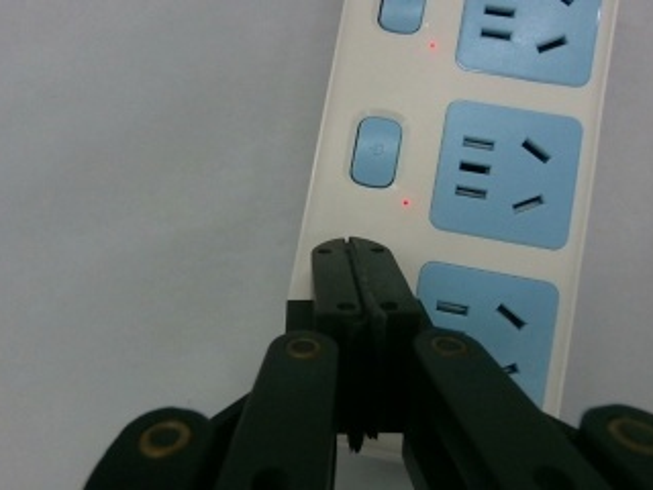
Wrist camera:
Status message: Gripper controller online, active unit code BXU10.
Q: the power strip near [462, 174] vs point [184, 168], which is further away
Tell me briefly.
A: I'd go with point [184, 168].
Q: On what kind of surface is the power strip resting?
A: The power strip is resting on a plain grey surface.
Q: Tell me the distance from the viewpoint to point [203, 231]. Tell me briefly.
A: That's 14.4cm.
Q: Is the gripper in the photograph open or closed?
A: It is closed.
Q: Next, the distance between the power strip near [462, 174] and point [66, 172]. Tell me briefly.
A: Close to 12.7cm.
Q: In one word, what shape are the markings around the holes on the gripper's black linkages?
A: Rings
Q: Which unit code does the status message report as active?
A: BXU10
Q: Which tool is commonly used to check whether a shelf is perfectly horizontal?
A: A spirit level
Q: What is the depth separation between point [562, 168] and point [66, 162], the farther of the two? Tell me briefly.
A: Something like 3.4cm.
